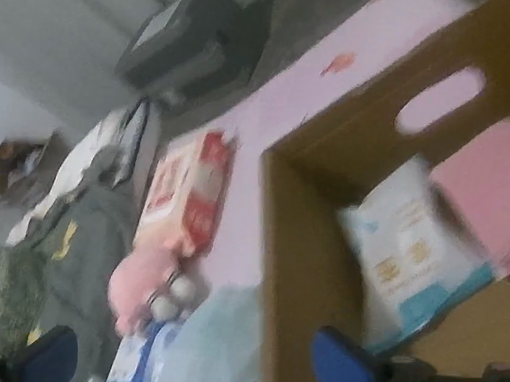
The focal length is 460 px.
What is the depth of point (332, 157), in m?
0.370
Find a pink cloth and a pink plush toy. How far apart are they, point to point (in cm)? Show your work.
Pink cloth: pixel (508, 190), depth ≈ 26.9 cm
Pink plush toy: pixel (147, 287), depth ≈ 54.4 cm
Gap in the image plane ≈ 29.3 cm
Depth gap = 54.4 - 26.9 = 27.5 cm
Total distance = sqrt(gap in the image plane^2 + depth gap^2) = sqrt(29.3^2 + 27.5^2) = 40.2 cm
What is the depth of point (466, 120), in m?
0.322
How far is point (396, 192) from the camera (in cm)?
33.7
